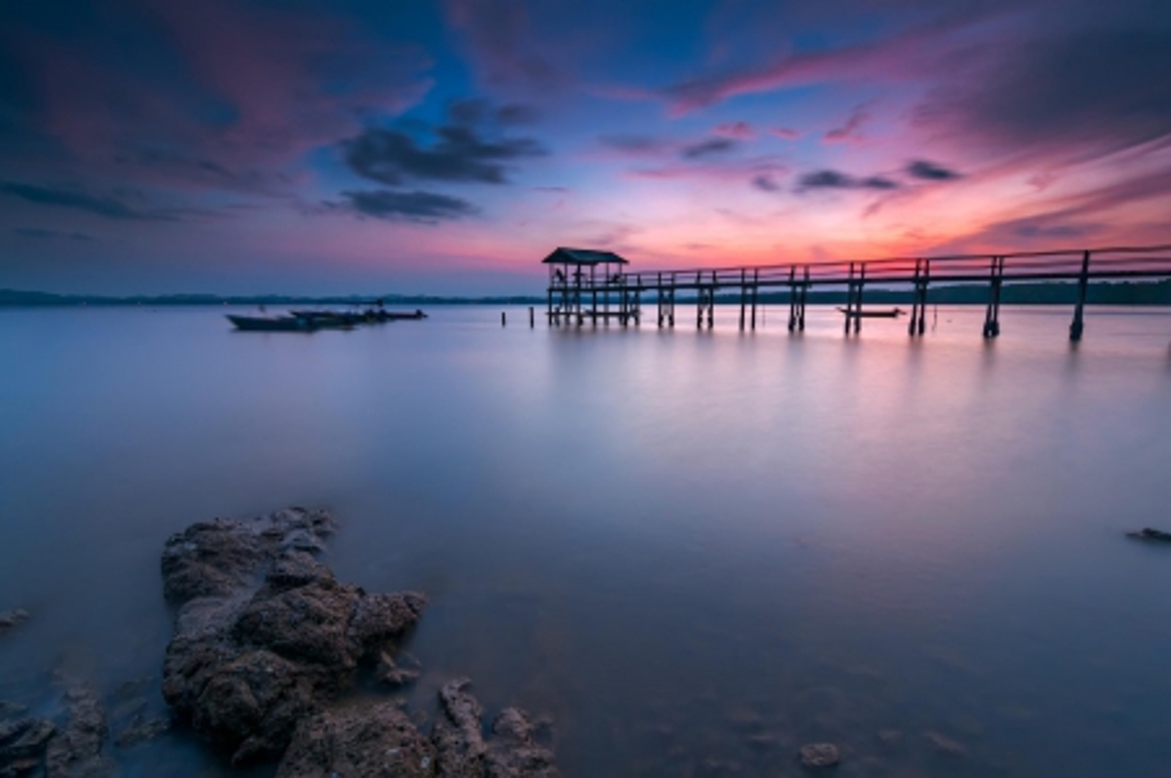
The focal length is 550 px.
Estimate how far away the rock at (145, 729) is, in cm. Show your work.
Edge pixels: (115, 740), (169, 723)
Physical span ≈ 32.4 cm
Span in the image = √((169 - 115)² + (740 - 723)²) = 57 px
Depth = focal length × physical span / span in the image = 550 × 32.4 / 57 = 312.6 cm
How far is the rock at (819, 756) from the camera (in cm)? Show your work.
Edge pixels: (799, 756), (839, 753)
Physical span ≈ 20.8 cm
Span in the image = √((839 - 799)² + (756 - 753)²) = 40 px
Depth = focal length × physical span / span in the image = 550 × 20.8 / 40 = 286.0 cm
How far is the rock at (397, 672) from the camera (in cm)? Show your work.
Edge pixels: (378, 652), (419, 677)
Physical span ≈ 30.8 cm
Span in the image = √((419 - 378)² + (677 - 652)²) = 48 px
Depth = focal length × physical span / span in the image = 550 × 30.8 / 48 = 352.9 cm
